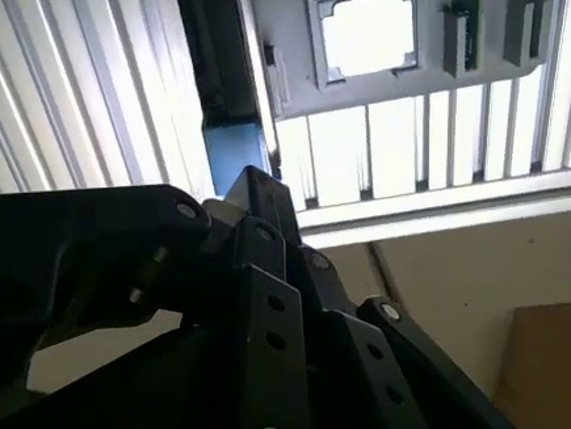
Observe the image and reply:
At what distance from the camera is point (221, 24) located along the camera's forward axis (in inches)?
6.33

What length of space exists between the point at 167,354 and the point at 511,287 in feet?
3.671

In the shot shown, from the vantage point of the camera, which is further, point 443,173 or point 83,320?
point 443,173

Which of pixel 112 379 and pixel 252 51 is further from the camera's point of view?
pixel 252 51

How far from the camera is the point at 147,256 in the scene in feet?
0.329

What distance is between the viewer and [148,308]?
105mm

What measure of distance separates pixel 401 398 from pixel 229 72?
0.391 ft

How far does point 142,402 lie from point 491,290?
110.9cm

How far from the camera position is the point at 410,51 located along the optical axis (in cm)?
30.1

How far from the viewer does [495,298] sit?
1093mm

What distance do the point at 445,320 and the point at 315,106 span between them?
88.7 centimetres

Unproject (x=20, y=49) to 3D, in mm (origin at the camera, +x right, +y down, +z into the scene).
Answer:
(-160, -100, 300)

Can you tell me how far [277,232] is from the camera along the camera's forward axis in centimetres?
12.1

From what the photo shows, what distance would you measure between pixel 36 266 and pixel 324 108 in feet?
0.888

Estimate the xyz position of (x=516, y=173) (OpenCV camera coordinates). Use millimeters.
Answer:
(158, -28, 370)

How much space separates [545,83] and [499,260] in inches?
29.89

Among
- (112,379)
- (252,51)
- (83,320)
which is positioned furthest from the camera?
(252,51)

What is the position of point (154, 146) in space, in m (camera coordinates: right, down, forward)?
(-0.088, -0.045, 0.341)

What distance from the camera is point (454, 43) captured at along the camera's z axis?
293 millimetres

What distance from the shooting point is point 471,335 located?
114.1 centimetres

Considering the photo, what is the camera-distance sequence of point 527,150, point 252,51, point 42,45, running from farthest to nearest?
point 527,150 → point 42,45 → point 252,51

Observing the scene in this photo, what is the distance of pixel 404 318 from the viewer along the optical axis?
0.119m

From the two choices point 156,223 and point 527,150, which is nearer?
point 156,223
